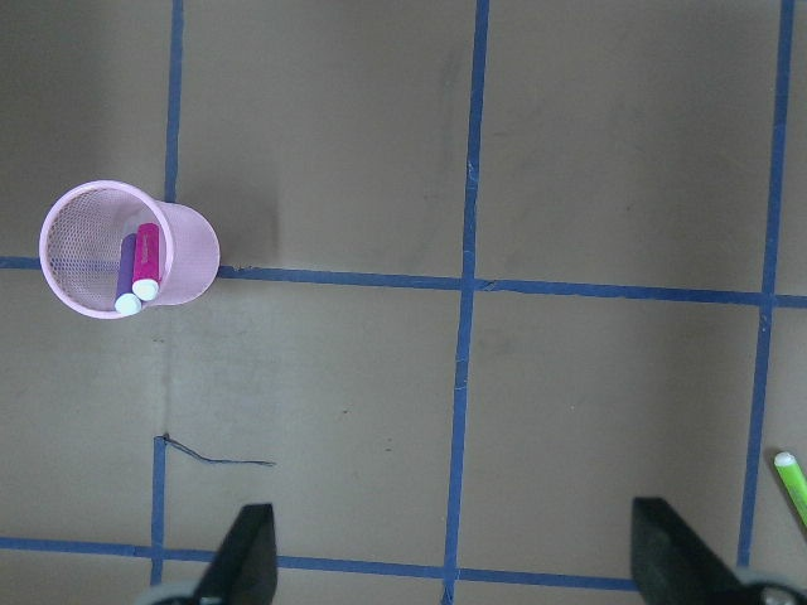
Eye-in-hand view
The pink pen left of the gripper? yes
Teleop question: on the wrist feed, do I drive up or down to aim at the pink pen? up
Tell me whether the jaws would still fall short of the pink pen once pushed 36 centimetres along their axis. no
